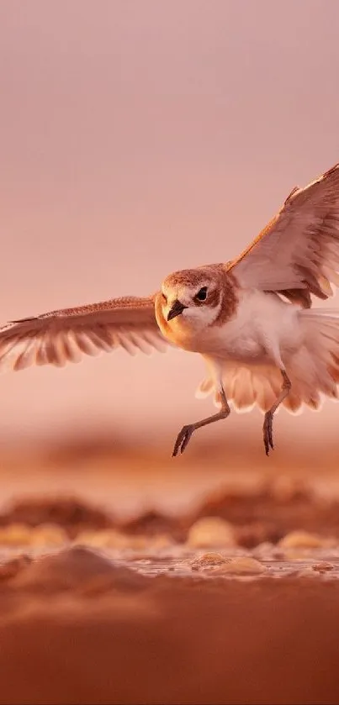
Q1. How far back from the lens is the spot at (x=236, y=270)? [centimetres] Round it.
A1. 64

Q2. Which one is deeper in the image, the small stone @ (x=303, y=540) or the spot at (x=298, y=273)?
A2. small stone @ (x=303, y=540)

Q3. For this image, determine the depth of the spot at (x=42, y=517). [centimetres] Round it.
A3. 90

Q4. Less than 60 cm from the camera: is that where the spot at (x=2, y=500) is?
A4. no

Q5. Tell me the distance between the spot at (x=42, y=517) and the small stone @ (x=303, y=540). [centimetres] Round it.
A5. 20

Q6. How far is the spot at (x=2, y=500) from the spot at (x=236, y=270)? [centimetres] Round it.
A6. 33

